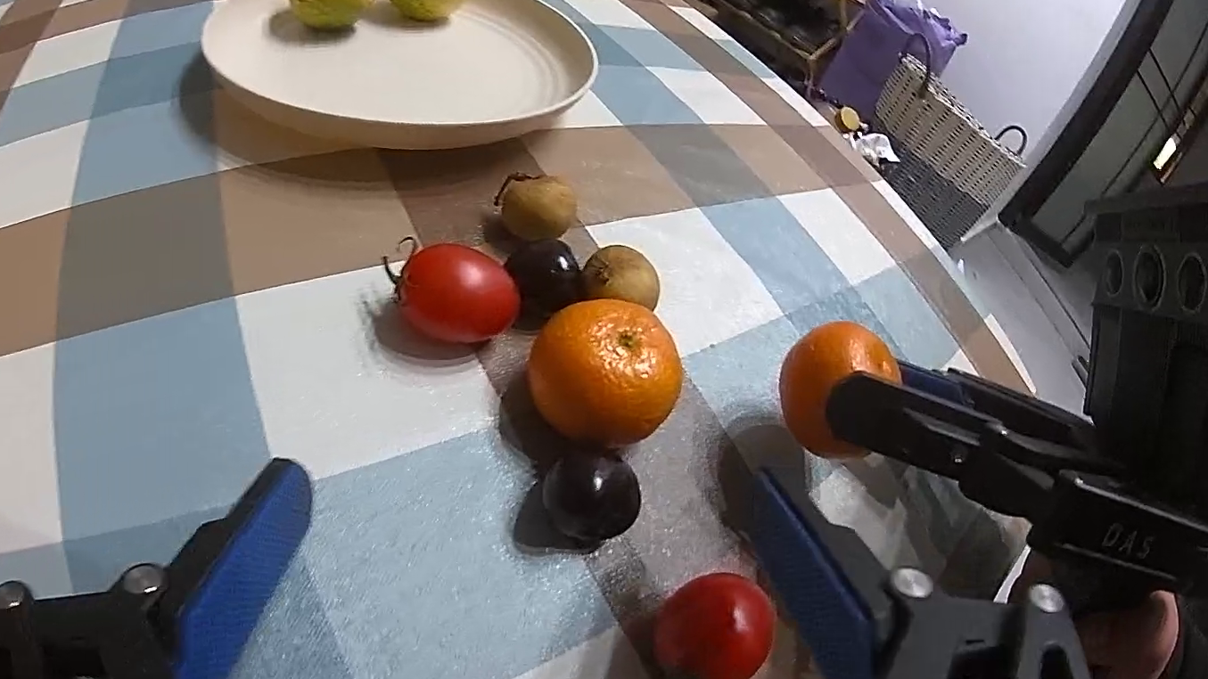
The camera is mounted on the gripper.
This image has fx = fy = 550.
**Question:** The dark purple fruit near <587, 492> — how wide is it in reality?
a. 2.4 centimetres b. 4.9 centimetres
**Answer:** a

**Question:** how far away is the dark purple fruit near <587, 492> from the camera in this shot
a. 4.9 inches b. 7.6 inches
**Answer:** a

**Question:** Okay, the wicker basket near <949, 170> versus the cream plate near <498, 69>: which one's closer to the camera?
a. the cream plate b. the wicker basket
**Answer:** a

